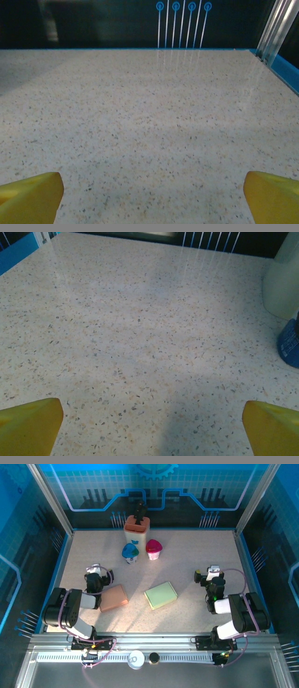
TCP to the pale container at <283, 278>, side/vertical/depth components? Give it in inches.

Right 6.5 inches, up 1.7 inches, forward 6.9 inches.

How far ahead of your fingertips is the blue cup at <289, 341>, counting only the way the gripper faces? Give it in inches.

4.1 inches.

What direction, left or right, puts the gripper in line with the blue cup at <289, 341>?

Right.

